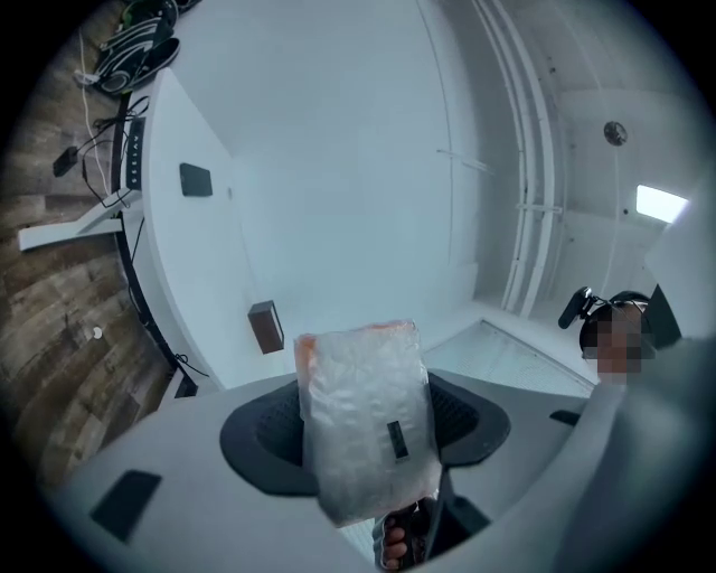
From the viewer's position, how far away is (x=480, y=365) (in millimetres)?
1056

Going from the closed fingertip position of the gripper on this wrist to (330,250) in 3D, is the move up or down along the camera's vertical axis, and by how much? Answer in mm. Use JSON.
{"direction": "up", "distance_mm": 282}

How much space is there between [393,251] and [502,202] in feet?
5.561

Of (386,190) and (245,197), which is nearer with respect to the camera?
(245,197)

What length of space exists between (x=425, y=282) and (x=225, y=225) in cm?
144.0

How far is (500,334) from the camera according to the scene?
1306mm

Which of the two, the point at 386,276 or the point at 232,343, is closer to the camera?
the point at 232,343

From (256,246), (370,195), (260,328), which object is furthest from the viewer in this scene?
(370,195)

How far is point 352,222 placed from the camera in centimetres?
101.8

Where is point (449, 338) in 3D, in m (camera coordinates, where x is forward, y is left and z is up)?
(1.340, -0.761, -0.449)

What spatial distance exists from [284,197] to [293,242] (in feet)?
0.836

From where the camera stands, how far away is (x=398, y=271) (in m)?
1.274

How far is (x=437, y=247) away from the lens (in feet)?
4.480

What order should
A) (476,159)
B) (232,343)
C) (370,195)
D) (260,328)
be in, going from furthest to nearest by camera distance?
1. (476,159)
2. (370,195)
3. (260,328)
4. (232,343)

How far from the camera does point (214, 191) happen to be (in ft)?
1.604

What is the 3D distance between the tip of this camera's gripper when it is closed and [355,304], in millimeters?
1107

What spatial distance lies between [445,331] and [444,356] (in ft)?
0.882

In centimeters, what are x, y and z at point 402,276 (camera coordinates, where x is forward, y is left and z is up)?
(130.3, -32.0, 7.8)

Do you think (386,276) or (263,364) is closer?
(263,364)

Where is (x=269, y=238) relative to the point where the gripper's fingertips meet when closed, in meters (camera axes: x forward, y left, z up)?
(0.745, 0.522, 0.321)

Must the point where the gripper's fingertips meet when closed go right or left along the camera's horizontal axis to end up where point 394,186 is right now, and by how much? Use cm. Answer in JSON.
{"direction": "right", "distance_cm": 21.4}

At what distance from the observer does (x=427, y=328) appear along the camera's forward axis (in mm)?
1436

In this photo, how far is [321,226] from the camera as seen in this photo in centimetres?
95.3

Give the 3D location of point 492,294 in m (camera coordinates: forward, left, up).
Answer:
(1.913, -1.739, -0.105)

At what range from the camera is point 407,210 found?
1.138 metres

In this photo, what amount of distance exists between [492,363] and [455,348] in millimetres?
319

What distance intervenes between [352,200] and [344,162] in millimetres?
236
